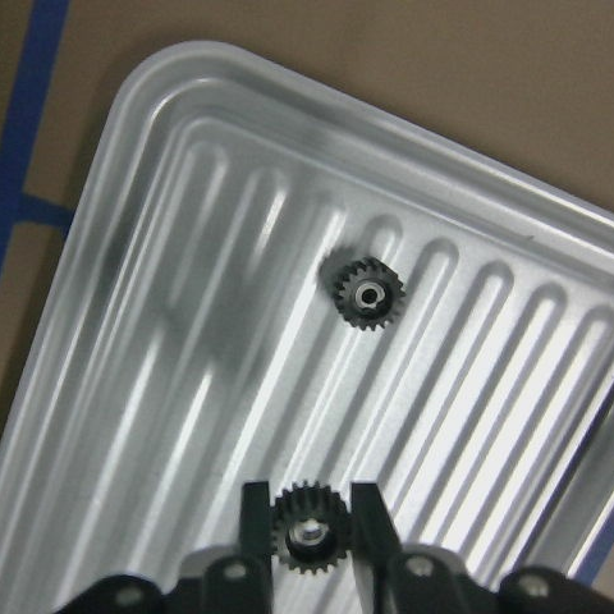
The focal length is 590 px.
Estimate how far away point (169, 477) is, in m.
0.206
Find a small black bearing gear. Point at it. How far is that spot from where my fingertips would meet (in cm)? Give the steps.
Where the fingertips would meet: at (309, 521), depth ≈ 16.0 cm
Small black bearing gear: at (310, 514), depth ≈ 15.2 cm
Ahead = object depth - fingertip depth = 15.2 - 16.0 = -0.8 cm
Right of the fingertips ≈ -0.1 cm
Down from the fingertips ≈ -0.5 cm
Straight-line distance = √(ahead² + right² + down²) = √((-0.8)² + (-0.1)² + (-0.5)²) = 0.9 cm
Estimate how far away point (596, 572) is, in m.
0.221
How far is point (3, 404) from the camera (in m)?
0.200
